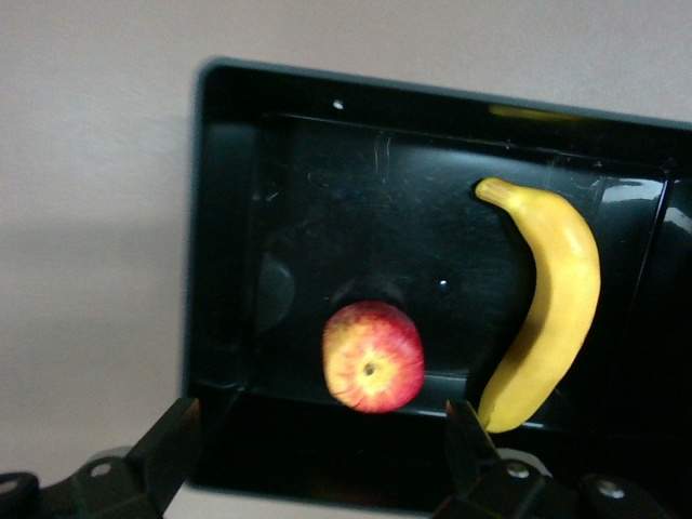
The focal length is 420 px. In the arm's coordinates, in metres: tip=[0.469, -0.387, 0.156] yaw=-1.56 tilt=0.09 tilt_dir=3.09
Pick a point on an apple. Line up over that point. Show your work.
Apple: pixel (373, 357)
Where the gripper would land: (334, 328)
Offset right in the picture ~ 0.024 m
Offset up in the picture ~ -0.014 m
Picture right, in the arm's axes = (cos(yaw), sin(yaw)) = (cos(-1.56), sin(-1.56)) = (0.011, -1.000)
Picture up, in the arm's axes = (-sin(yaw), cos(yaw)) = (1.000, 0.011)
Move = offset right * picture right + offset up * picture up = 0.024 * (0.011, -1.000) + (-0.014) * (1.000, 0.011) = (-0.014, -0.024) m
New position = tip + move = (0.469, -0.387) + (-0.014, -0.024) = (0.455, -0.411) m
Length of the move = sqrt((-0.014)**2 + (-0.024)**2) = 0.028 m
Lined up already (within 0.02 m)? 0.028 >= 0.02, so no
